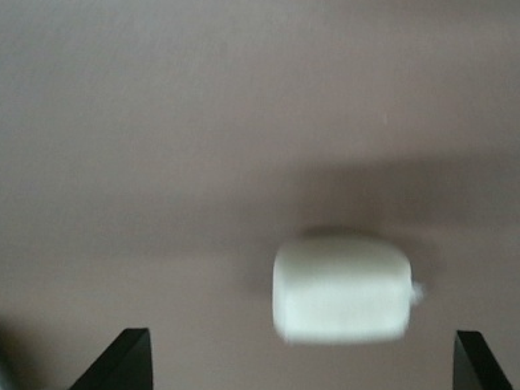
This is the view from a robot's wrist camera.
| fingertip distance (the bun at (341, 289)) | 2.3 inches. |
